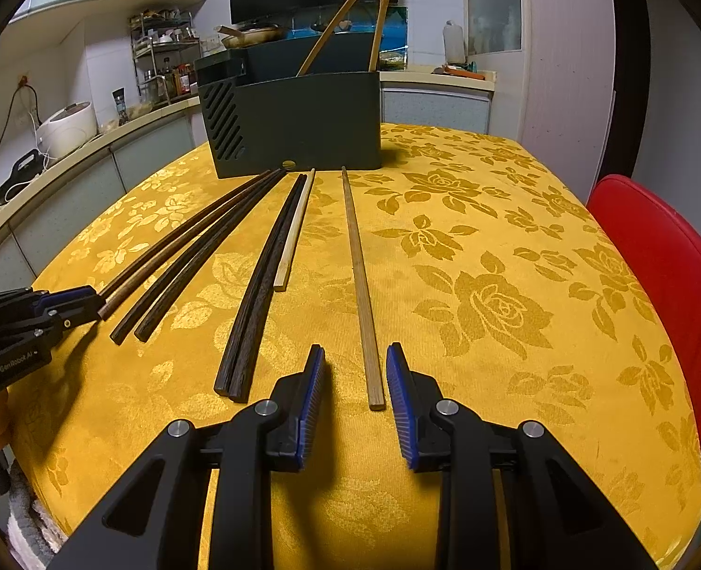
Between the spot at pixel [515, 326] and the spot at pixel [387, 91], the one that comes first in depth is the spot at pixel [515, 326].
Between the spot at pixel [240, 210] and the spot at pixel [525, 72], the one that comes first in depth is the spot at pixel [240, 210].
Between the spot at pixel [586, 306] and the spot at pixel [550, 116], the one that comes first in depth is the spot at pixel [586, 306].
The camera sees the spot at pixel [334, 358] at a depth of 13.3 centimetres.
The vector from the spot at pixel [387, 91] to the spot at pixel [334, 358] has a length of 97.8 centimetres.
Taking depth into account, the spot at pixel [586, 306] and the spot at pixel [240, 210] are 29.1 centimetres apart.
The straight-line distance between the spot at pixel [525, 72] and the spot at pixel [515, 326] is 75.7 centimetres.
